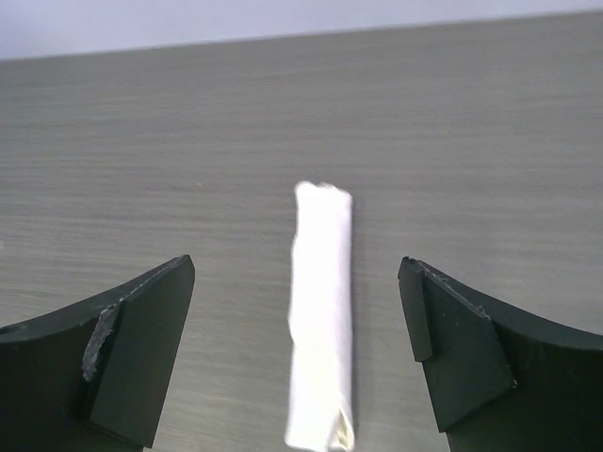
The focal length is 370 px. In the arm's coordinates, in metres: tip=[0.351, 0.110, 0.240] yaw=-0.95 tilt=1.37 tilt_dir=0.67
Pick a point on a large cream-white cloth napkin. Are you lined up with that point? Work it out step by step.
Large cream-white cloth napkin: at (321, 424)
Going straight down, the gripper lands at: (348, 349)
Error right in the picture ≈ -0.023 m
Error up in the picture ≈ -0.056 m
Picture right, in the arm's axes = (cos(yaw), sin(yaw)) = (cos(-0.95), sin(-0.95)) = (0.582, -0.813)
Picture up, in the arm's axes = (-sin(yaw), cos(yaw)) = (0.813, 0.582)
Move = error right · picture right + error up · picture up = -0.023 · (0.582, -0.813) + (-0.056) · (0.813, 0.582) = (-0.059, -0.014) m
New position = tip + move = (0.351, 0.110) + (-0.059, -0.014) = (0.292, 0.096) m
Length of the move = √((-0.059)² + (-0.014)²) = 0.061 m
Lined up (within 0.02 m)? 0.061 ≥ 0.02, so no
